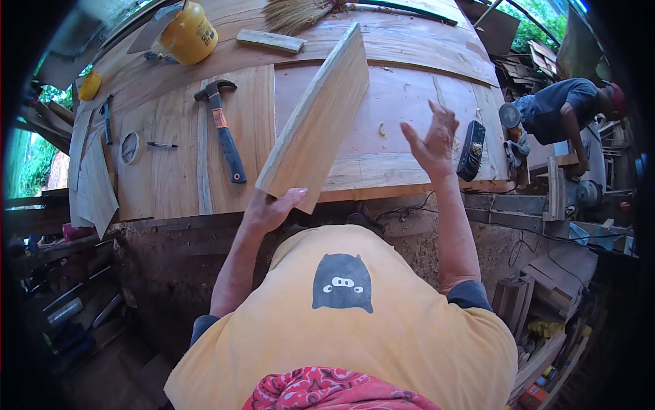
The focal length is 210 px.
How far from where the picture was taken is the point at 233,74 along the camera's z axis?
0.487 m

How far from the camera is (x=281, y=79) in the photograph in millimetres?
518

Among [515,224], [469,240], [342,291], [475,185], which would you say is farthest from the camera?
[515,224]

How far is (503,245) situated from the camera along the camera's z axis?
1.439 m

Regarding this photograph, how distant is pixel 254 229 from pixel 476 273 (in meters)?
0.427

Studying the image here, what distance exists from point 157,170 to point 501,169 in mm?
1169

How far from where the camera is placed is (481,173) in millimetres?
564

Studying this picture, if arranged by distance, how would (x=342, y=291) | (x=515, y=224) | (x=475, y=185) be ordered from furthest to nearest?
(x=515, y=224), (x=475, y=185), (x=342, y=291)

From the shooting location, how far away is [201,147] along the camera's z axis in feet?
1.615

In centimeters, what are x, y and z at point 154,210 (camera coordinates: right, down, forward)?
(-54.2, 1.4, 48.7)

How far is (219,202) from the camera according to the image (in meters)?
0.500

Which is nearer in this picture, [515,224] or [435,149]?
[435,149]

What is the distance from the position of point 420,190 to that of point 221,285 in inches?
22.17

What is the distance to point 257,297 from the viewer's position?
0.840 ft

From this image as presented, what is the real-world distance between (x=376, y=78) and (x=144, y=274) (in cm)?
207.7

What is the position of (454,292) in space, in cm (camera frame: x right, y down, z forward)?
(19.2, 13.2, 25.9)

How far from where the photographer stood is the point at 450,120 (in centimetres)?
33.3

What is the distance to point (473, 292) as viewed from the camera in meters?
0.235

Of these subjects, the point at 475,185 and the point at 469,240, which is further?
the point at 475,185

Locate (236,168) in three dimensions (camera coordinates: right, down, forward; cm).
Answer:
(-23.1, -9.3, 48.2)

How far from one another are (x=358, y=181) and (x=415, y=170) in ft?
0.573

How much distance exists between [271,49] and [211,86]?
0.695 ft
